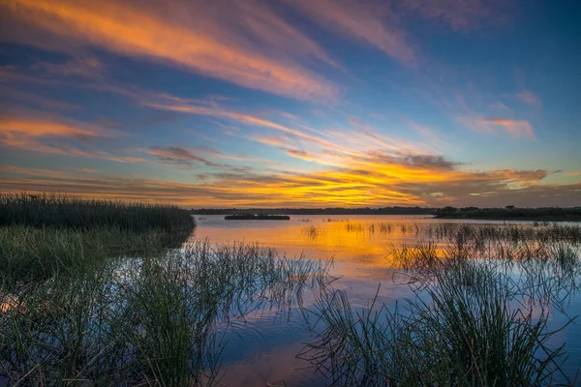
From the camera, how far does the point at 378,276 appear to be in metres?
9.92

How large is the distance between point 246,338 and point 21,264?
22.1 feet

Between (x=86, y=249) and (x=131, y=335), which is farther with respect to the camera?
(x=86, y=249)

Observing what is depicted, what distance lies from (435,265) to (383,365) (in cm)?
816

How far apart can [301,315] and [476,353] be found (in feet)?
11.7

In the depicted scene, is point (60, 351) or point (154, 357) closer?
point (154, 357)

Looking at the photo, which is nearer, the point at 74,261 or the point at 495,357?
the point at 495,357

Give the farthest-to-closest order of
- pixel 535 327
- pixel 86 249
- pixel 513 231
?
pixel 513 231 → pixel 86 249 → pixel 535 327

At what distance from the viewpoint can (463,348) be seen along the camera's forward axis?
350 cm

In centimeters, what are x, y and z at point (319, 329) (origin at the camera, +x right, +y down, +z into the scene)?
(49, 232, 552)

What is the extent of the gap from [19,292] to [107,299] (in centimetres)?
200

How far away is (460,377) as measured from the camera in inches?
101

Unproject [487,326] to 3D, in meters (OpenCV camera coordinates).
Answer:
(2.03, 1.37, 3.33)

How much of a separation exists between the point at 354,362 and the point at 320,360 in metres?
0.57

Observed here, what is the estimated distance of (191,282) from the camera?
26.4 feet

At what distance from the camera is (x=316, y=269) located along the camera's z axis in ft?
36.0

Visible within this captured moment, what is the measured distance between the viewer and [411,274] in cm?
1027

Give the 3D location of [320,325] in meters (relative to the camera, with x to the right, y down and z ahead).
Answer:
(0.52, 2.33, 5.70)

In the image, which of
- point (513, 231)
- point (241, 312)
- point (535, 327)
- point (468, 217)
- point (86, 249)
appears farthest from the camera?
point (468, 217)

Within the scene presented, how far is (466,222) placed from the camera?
40750 millimetres

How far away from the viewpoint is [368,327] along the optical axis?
200 inches

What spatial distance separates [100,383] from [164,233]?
18.0 metres

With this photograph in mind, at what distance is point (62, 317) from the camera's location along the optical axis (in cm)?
456
